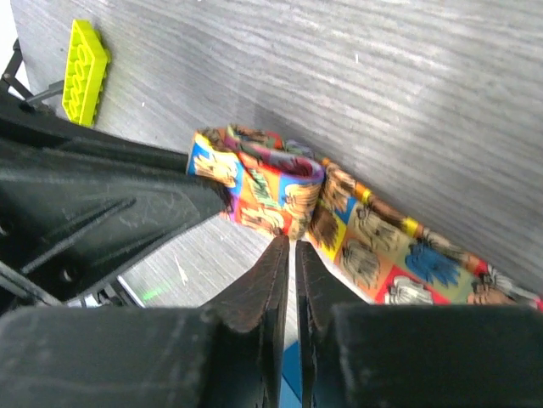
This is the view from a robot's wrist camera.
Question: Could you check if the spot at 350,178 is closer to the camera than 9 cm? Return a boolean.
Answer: false

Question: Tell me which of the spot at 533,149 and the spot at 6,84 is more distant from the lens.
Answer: The spot at 6,84, by depth.

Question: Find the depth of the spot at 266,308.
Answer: 7.9 cm, roughly.

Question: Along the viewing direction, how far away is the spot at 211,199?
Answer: Around 14.7 cm.

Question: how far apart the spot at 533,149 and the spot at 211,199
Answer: It comes to 10.9 cm.

